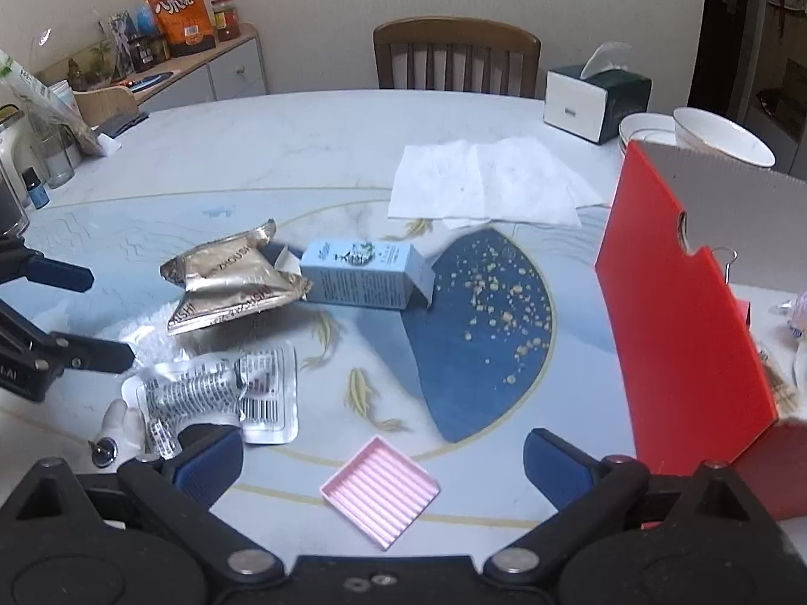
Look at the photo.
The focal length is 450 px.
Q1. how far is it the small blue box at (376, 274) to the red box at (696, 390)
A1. Approximately 7.7 inches.

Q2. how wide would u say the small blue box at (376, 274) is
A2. Approximately 1.7 inches.

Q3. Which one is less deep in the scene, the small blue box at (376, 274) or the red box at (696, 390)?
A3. The red box.

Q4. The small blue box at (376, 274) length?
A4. Approximately 3.5 inches.

